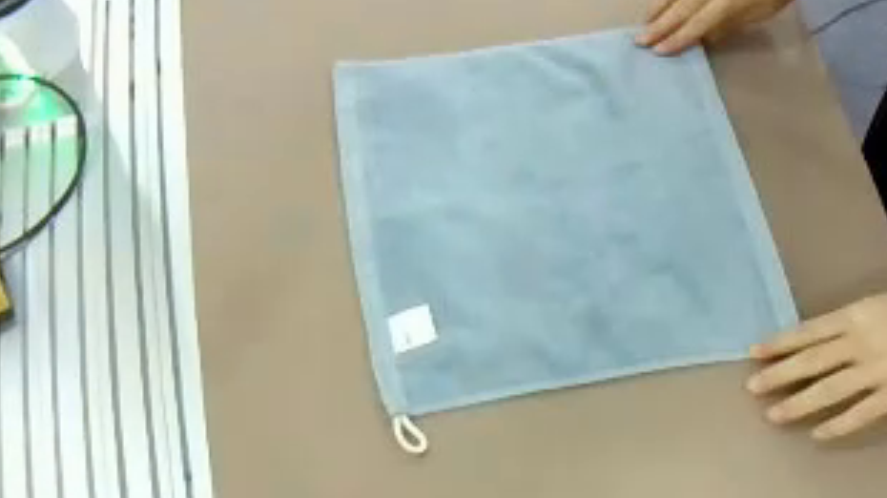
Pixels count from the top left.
[request] Width of the light blue towel please. Answer in meters.
[reply] approximately 0.349 meters
[request] How far from the camera would you say the white label at (413, 327) is (meters)?
[reply] approximately 0.803 meters
